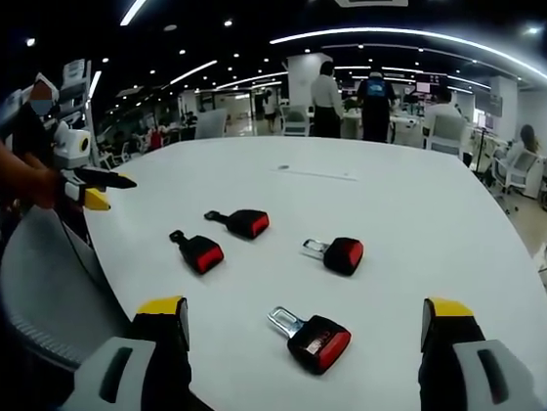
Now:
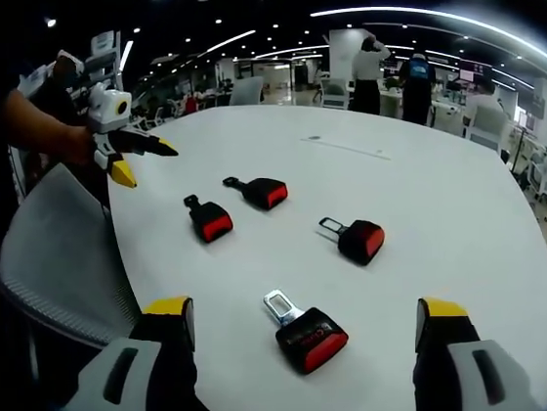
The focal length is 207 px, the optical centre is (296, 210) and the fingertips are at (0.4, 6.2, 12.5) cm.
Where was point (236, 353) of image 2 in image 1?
[252, 367]
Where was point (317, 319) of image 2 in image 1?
[322, 324]
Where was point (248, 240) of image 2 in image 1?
[240, 268]
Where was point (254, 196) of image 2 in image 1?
[238, 227]
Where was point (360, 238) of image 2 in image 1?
[343, 252]
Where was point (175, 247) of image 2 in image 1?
[168, 280]
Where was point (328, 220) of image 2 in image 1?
[311, 241]
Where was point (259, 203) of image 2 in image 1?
[243, 233]
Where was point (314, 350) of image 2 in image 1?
[324, 350]
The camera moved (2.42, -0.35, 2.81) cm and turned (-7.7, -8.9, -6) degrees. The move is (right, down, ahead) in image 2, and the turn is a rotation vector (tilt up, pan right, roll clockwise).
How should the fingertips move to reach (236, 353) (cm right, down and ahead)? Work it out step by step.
Match in image 1: (252, 367)
Lens distortion: significant, but it mostly cancels in the depth
Without the rotation = (252, 367) rotated by (7.7, 8.9, 6) degrees = (274, 321)
Disparity in x = 274 - 236 = 38 px
Pixels from centre = 274 - 296 = -22 px
Depth = (focal length * move right - pixels from centre * move ahead) / disparity = (207 * 2.42 - (-22) * 2.81) / 38 = (500.94 - (-61.82)) / 38 = 562.76 / 38 = 14.8 cm
Right of the camera ~ -5.3 cm
Down from the camera ~ 12.9 cm
From the fingertips = (right, down, depth) - fingertips = (-5.3, 12.9, 14.8) - (0.4, 6.2, 12.5) = (-5.7, 6.7, 2.3) cm
Would closing now pinch that exact spot? no
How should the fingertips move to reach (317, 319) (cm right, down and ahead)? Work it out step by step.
Match in image 1: (322, 324)
Lens distortion: significant, but it mostly cancels in the depth
Without the rotation = (322, 324) rotated by (7.7, 8.9, 6) degrees = (342, 296)
Disparity in x = 342 - 317 = 25 px
Pixels from centre = 342 - 296 = 46 px
Depth = (focal length * move right - pixels from centre * move ahead) / disparity = (207 * 2.42 - 46 * 2.81) / 25 = (500.94 - 129.26) / 25 = 371.68 / 25 = 14.9 cm
Right of the camera ~ 1.7 cm
Down from the camera ~ 8.7 cm
From the fingertips = (right, down, depth) - fingertips = (1.7, 8.7, 14.9) - (0.4, 6.2, 12.5) = (1.3, 2.5, 2.4) cm
Would closing now pinch that exact spot? no
